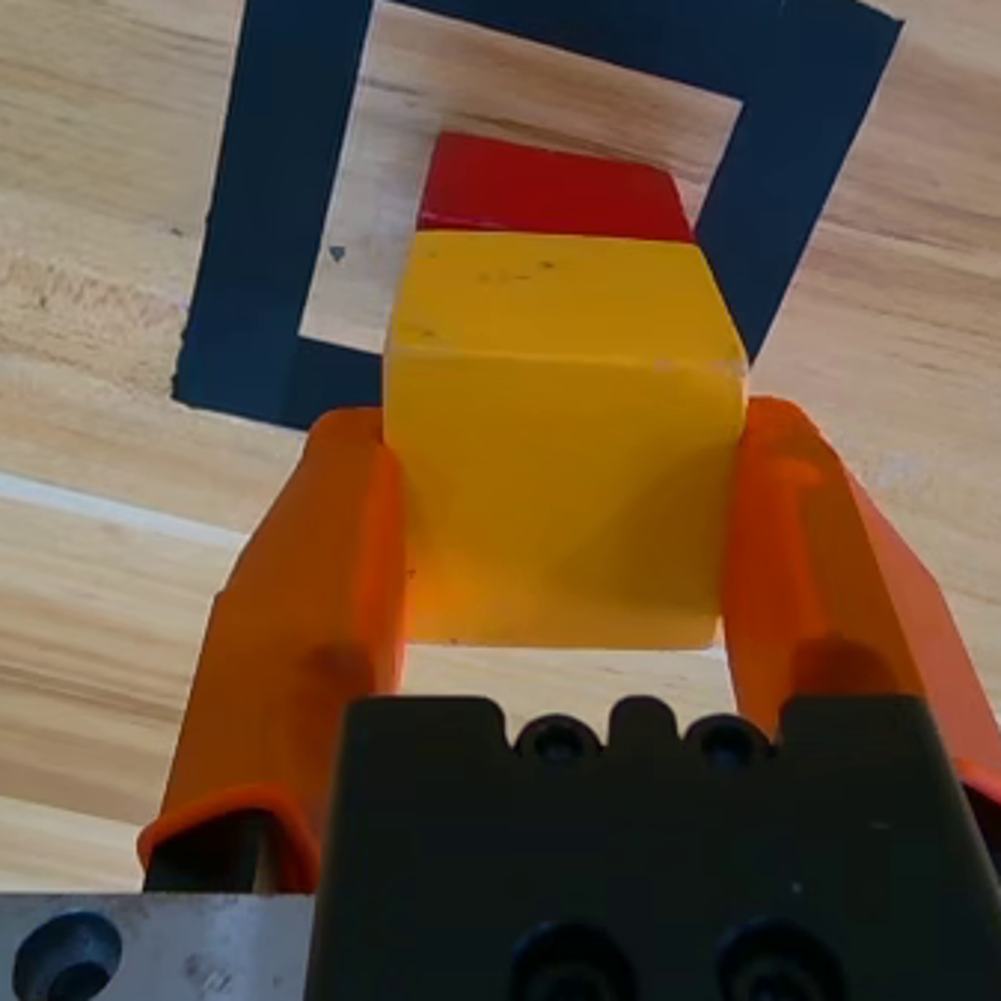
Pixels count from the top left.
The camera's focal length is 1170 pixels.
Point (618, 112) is 0.000 m above the table.
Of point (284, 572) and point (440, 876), point (440, 876) is higher.
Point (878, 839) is 0.142 m above the table.
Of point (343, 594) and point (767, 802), point (343, 594) is lower.
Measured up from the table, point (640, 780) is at 0.137 m.
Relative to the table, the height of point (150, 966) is 0.144 m.
